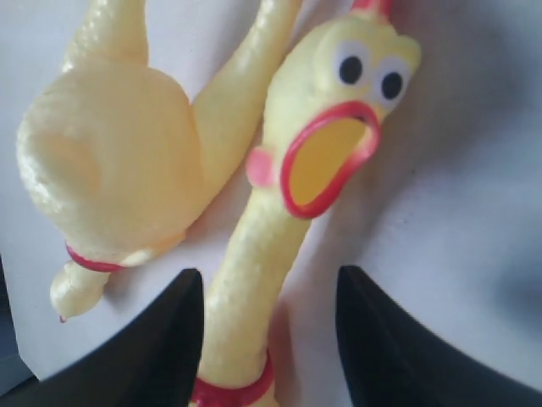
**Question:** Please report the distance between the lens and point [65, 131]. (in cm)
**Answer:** approximately 15.1 cm

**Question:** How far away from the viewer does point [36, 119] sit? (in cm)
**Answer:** approximately 15.5 cm

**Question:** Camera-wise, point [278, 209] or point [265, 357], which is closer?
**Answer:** point [278, 209]

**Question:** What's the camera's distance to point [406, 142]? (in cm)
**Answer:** approximately 13.7 cm

